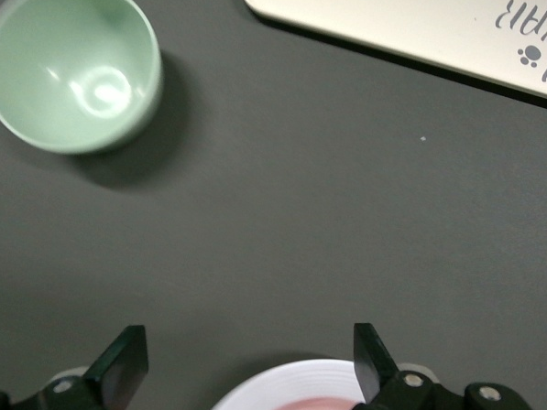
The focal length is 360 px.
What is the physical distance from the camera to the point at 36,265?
12.24 inches

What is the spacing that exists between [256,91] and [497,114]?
21.5cm

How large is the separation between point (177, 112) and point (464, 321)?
12.17 inches

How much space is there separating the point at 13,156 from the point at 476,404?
0.383 m

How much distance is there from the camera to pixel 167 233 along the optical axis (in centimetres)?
31.0

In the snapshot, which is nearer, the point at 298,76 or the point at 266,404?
the point at 266,404

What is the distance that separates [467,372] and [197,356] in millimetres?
230

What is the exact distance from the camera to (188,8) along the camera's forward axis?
32.9 centimetres

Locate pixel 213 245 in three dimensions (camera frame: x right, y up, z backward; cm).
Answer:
(-5.2, -3.6, -30.9)

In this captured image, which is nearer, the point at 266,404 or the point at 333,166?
the point at 266,404

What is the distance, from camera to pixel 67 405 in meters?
0.093

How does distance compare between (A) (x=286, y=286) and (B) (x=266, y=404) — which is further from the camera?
(A) (x=286, y=286)

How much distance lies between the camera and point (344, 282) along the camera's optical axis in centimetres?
30.3

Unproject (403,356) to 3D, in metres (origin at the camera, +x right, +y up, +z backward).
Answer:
(0.110, -0.128, -0.296)

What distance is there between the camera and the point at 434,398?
9.7 cm

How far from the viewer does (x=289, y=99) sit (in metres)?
0.319

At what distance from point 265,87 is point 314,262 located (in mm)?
161

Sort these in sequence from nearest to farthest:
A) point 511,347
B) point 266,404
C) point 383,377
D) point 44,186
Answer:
point 383,377 → point 266,404 → point 511,347 → point 44,186

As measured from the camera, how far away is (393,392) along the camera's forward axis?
9.8 centimetres

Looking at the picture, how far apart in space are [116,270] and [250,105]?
0.187 metres

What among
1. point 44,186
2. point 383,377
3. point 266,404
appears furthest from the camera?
point 44,186

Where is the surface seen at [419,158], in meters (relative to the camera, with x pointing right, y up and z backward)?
(0.128, 0.041, -0.312)

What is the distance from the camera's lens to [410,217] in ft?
1.008
